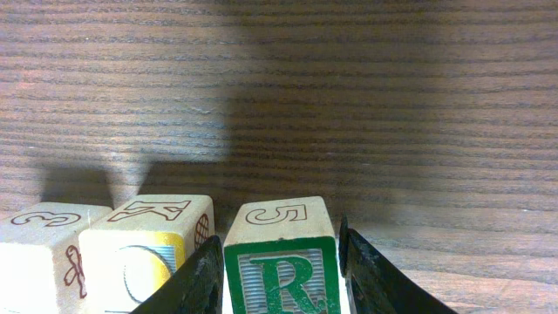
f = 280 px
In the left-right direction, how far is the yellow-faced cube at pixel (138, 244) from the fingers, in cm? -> left: 3.7 centimeters
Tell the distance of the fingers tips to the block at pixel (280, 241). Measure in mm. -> 21 millimeters
